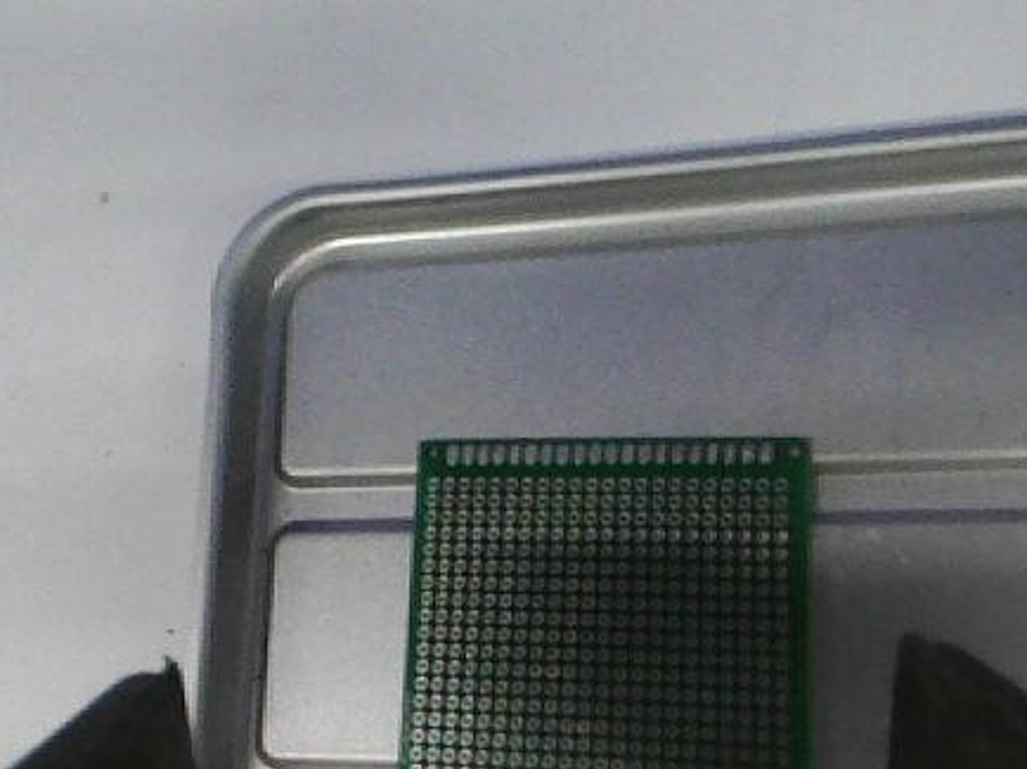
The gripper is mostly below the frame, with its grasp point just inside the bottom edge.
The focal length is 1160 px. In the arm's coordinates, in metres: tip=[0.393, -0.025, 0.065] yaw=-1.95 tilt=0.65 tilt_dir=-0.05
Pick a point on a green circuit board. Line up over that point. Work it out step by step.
Green circuit board: at (602, 715)
Going straight down, the gripper lands at: (642, 739)
Error right in the picture ≈ -0.006 m
Error up in the picture ≈ 0.003 m
Picture right, in the arm's axes = (cos(yaw), sin(yaw)) = (cos(-1.95), sin(-1.95)) = (-0.370, -0.929)
Picture up, in the arm's axes = (-sin(yaw), cos(yaw)) = (0.929, -0.370)
Move = error right × picture right + error up × picture up = -0.006 × (-0.370, -0.929) + 0.003 × (0.929, -0.370) = (0.005, 0.004) m
New position = tip + move = (0.393, -0.025) + (0.005, 0.004) = (0.398, -0.021) m
Length of the move = √(0.005² + 0.004²) = 0.006 m
Lined up to begin with (within 0.02 m)? 0.006 < 0.02, so yes
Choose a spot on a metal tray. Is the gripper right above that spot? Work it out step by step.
Metal tray: at (244, 599)
Going straight down, the gripper lands at: (642, 739)
Error right in the picture ≈ -0.064 m
Error up in the picture ≈ 0.023 m
Picture right, in the arm's axes = (cos(yaw), sin(yaw)) = (cos(-1.95), sin(-1.95)) = (-0.370, -0.929)
Picture up, in the arm's axes = (-sin(yaw), cos(yaw)) = (0.929, -0.370)
Move = error right × picture right + error up × picture up = -0.064 × (-0.370, -0.929) + 0.023 × (0.929, -0.370) = (0.045, 0.051) m
New position = tip + move = (0.393, -0.025) + (0.045, 0.051) = (0.438, 0.026) m
Length of the move = √(0.045² + 0.051²) = 0.068 m
Lined up (within 0.02 m)? 0.068 ≥ 0.02, so no
